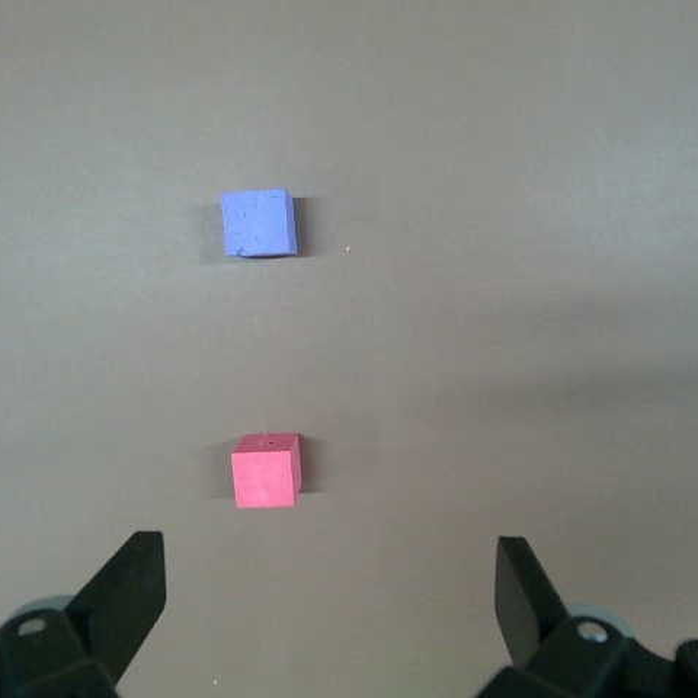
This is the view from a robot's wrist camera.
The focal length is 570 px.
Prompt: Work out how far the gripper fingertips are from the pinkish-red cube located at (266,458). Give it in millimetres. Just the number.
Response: 412

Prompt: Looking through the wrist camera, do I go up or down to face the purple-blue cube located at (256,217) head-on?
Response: up

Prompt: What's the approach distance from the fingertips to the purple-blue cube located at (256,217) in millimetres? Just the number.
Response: 380

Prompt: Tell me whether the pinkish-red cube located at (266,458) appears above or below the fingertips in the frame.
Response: above

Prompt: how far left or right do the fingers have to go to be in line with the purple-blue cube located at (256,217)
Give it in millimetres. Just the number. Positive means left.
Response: 94

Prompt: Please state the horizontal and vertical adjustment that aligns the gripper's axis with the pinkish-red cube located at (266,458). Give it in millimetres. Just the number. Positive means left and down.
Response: [90, 76]

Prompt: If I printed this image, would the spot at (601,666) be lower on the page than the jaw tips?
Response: yes

